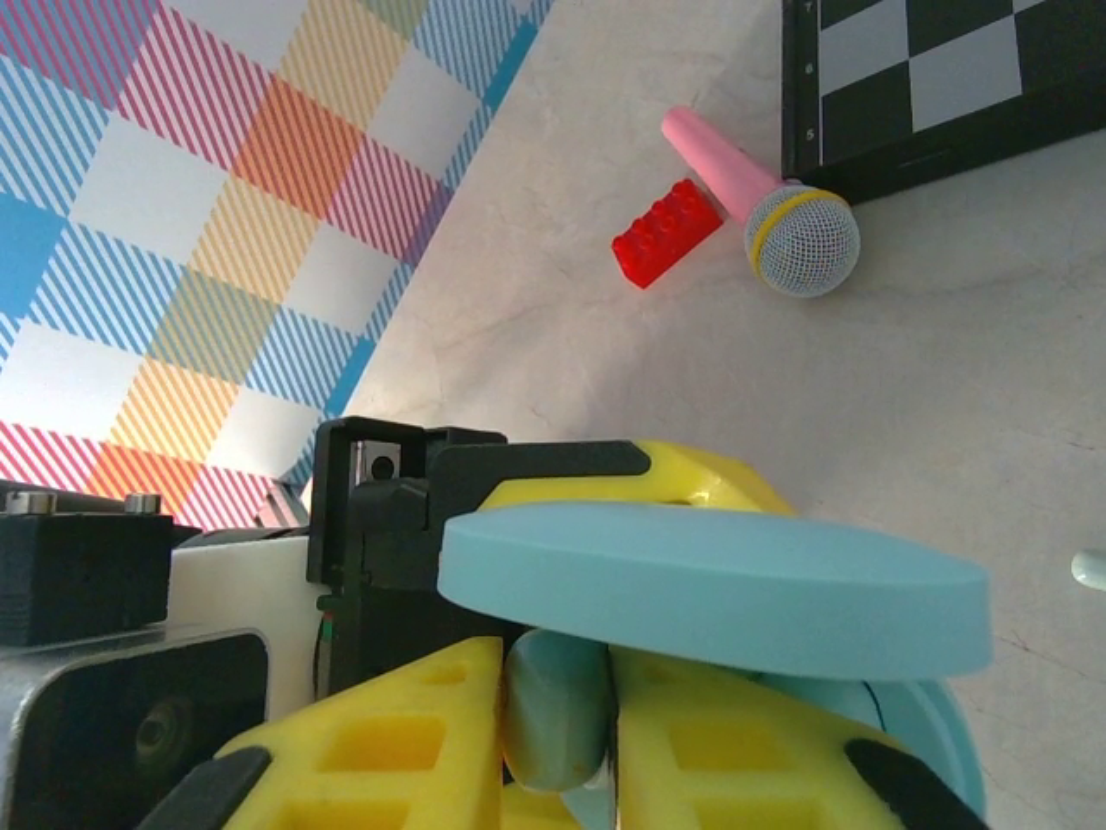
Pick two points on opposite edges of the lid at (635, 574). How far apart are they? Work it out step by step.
Actual size ~ 5.3 cm
Edge pixels: (442, 549), (988, 622)
Size in the image = sqrt((988 - 442)**2 + (622 - 549)**2) = 551 px
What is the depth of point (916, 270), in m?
0.319
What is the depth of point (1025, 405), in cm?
27.5
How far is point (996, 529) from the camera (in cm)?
27.0
